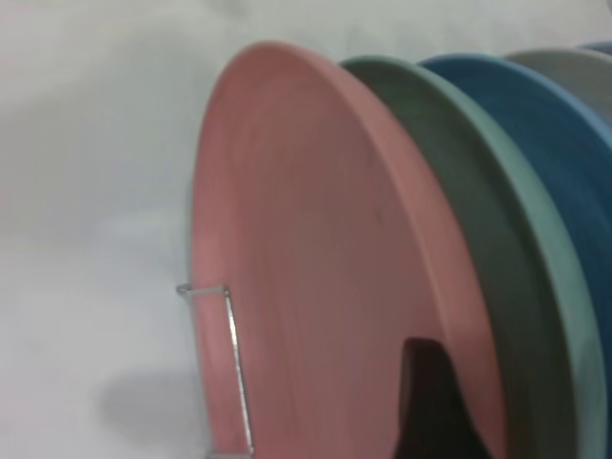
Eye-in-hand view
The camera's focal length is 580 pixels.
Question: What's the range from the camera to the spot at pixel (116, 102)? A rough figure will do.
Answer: 32 centimeters.

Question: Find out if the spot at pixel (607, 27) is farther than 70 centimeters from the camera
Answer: No.

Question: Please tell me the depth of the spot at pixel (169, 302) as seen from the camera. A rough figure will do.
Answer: 31 centimeters.

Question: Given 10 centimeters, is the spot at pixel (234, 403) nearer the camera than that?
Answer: No.

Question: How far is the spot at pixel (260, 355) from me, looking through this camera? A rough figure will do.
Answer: 27 centimeters.

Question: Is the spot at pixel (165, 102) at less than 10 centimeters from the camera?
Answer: No.

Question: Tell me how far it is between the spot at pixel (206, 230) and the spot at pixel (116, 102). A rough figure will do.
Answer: 9 centimeters.

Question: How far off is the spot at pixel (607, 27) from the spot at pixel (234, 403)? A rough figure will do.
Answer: 41 centimeters.

